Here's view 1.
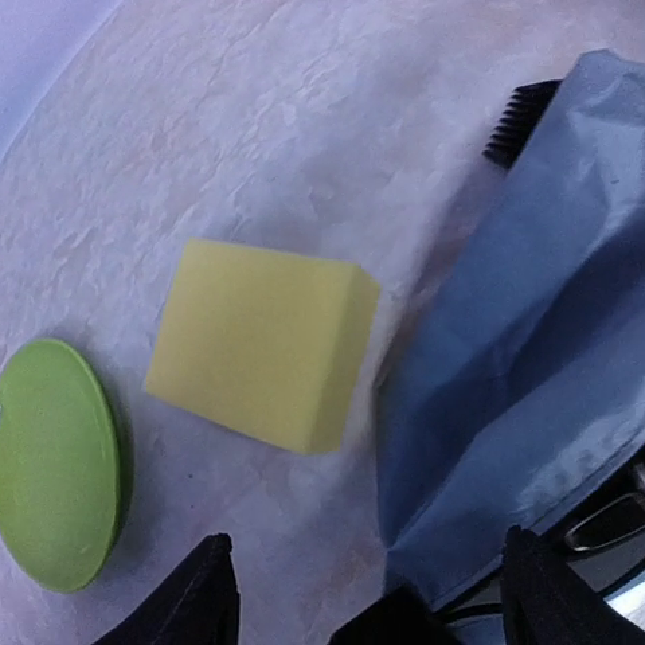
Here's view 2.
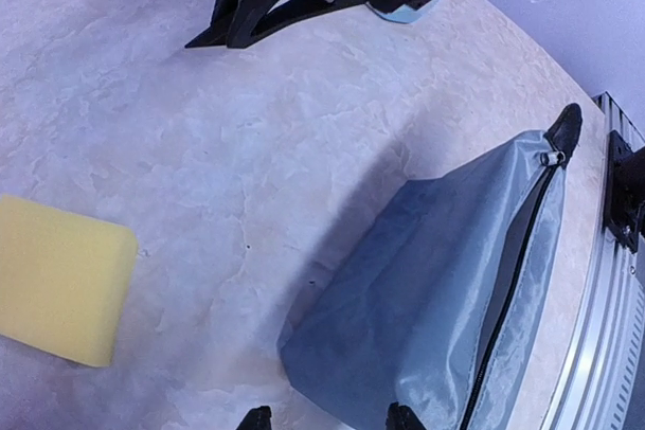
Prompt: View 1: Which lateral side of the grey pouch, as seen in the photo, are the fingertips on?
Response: left

